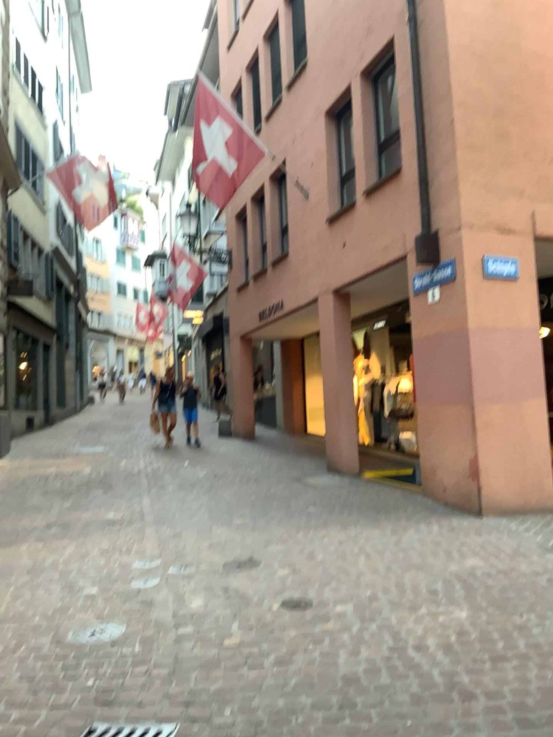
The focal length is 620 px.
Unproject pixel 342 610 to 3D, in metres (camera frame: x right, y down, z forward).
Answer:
(0.39, 1.46, 3.61)

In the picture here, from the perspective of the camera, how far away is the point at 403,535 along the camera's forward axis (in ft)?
15.1

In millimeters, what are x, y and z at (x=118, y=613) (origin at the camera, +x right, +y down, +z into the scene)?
(-958, 1540, 3758)

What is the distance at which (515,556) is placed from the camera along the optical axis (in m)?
4.06

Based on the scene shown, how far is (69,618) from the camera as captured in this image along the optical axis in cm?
363

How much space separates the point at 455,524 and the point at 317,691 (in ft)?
8.00

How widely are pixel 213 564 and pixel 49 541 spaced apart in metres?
1.43

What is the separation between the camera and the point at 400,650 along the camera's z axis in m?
3.02

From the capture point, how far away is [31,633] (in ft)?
11.1

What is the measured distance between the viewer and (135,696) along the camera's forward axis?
2641 mm

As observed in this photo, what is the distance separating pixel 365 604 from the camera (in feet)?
12.0

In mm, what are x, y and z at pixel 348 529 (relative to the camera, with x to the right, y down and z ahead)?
(574, 1327, 4836)

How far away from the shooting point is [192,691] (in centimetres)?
269

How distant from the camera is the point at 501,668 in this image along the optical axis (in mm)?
2816
